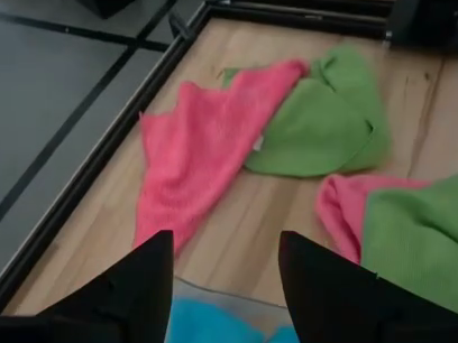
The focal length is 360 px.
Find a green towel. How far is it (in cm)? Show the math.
Pixel: (326, 135)
Edges: (287, 98), (375, 164)
Span in pixels = √((375 − 287)² + (164 − 98)²) = 110 px
Physical span ≈ 14.1 cm
Depth = focal length × physical span / span in pixels = 360 × 14.1 / 110 = 46.1 cm
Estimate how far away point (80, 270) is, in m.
0.46
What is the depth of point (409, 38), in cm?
51.5
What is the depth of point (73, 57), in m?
2.18
